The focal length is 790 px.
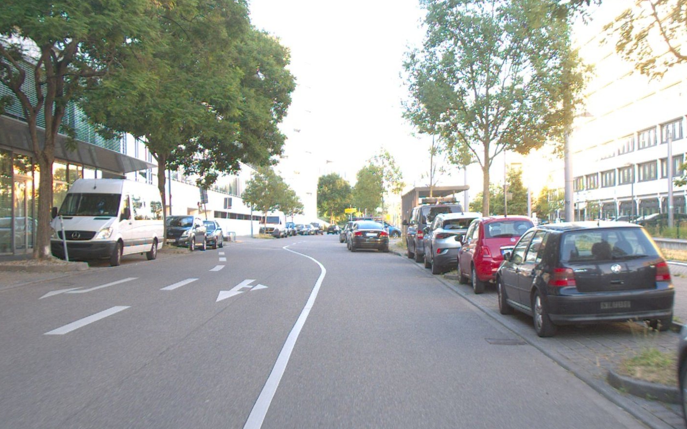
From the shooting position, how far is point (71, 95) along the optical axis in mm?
25013

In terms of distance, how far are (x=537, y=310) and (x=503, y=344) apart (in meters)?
0.99

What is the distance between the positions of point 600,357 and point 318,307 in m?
5.90

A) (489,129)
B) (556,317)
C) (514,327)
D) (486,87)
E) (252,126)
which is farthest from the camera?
(252,126)

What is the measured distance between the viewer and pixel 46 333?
10.1 meters

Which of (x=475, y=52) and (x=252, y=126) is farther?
(x=252, y=126)

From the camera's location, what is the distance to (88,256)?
896 inches

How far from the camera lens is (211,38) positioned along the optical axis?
72.2ft

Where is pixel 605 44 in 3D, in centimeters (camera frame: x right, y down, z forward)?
(304, -188, 903)

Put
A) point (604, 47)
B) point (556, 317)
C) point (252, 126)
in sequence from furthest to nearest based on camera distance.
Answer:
point (252, 126) → point (556, 317) → point (604, 47)

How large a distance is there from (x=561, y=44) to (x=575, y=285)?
10.2m

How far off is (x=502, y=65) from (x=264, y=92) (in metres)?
16.7

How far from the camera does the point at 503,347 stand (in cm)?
953

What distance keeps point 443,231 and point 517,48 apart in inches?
207

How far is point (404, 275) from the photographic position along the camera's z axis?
2120 centimetres

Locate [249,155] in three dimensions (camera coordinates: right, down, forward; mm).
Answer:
(-3928, -2350, 32871)

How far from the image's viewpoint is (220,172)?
1448 inches

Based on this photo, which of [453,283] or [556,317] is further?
[453,283]

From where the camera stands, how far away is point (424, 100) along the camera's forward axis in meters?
18.3

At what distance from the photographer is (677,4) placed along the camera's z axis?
23.4 feet

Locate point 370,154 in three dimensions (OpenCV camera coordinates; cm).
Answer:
(208, -447, 6089)

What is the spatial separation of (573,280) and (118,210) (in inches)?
693

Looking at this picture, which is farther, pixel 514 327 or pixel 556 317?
pixel 514 327
